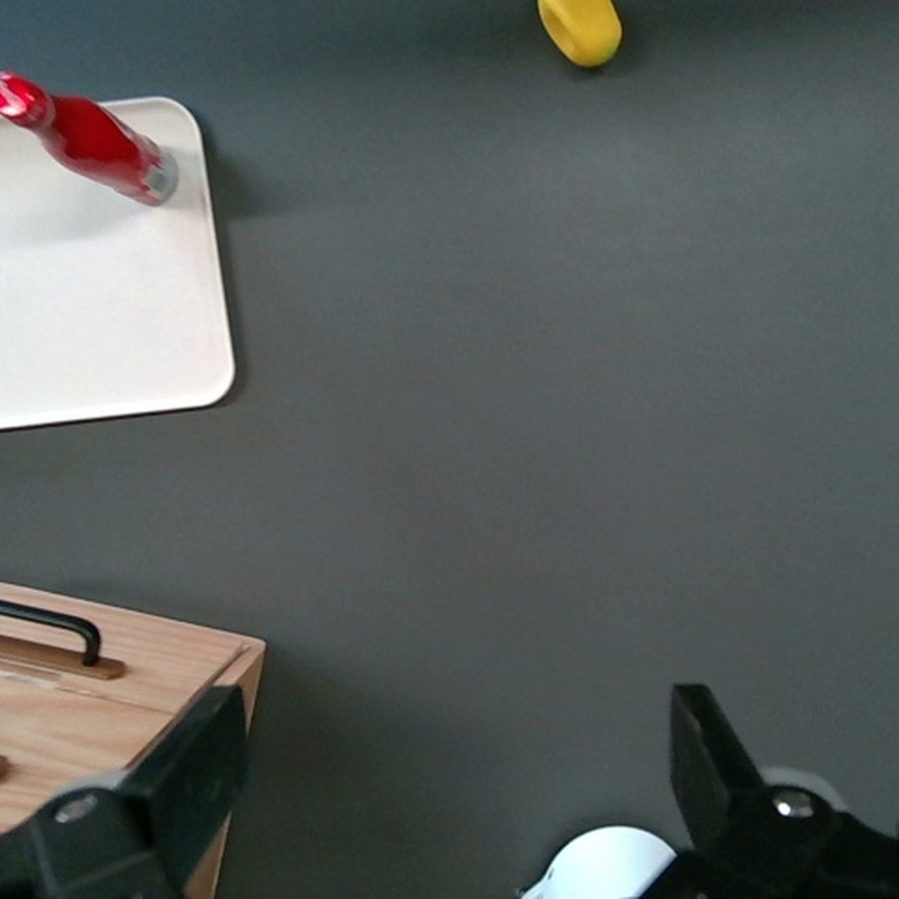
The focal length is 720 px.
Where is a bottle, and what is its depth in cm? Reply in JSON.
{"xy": [85, 137], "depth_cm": 47.1}
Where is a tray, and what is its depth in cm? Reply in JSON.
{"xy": [38, 300], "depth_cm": 63.0}
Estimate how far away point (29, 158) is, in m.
0.62
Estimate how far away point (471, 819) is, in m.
0.70
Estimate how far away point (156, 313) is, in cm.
63.6
